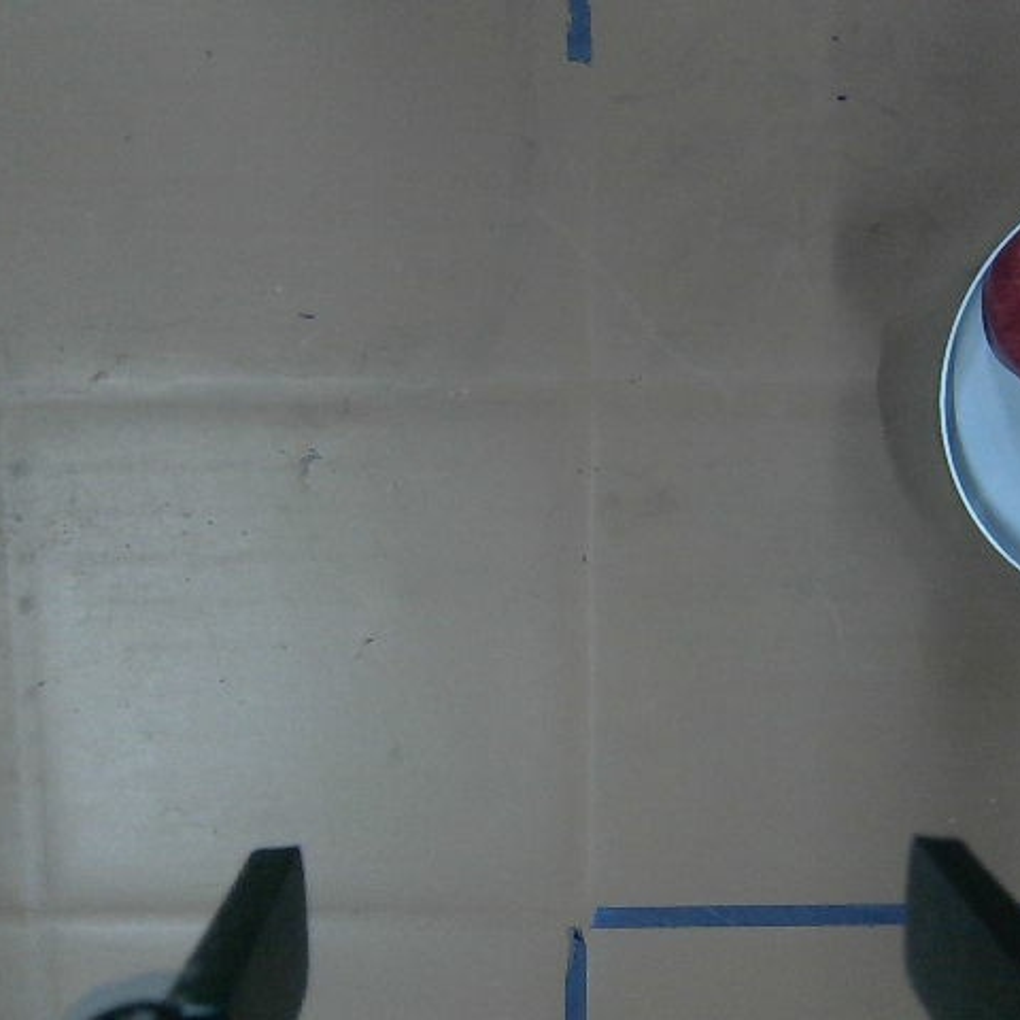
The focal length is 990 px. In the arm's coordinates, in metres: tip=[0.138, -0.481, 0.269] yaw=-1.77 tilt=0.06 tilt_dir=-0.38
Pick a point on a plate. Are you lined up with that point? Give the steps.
Plate: at (980, 447)
Spot straight below the gripper: (554, 617)
Offset right in the image ≈ 0.180 m
Offset up in the image ≈ 0.069 m
Image right, in the arm's axes = (cos(yaw), sin(yaw)) = (cos(-1.77), sin(-1.77)) = (-0.198, -0.980)
Image up, in the arm's axes = (-sin(yaw), cos(yaw)) = (0.980, -0.198)
Move = offset right · image right + offset up · image up = 0.180 · (-0.198, -0.980) + 0.069 · (0.980, -0.198) = (0.032, -0.190) m
New position = tip + move = (0.138, -0.481) + (0.032, -0.190) = (0.170, -0.671) m
Length of the move = √(0.032² + (-0.190)²) = 0.193 m
Lined up (within 0.02 m)? 0.193 ≥ 0.02, so no
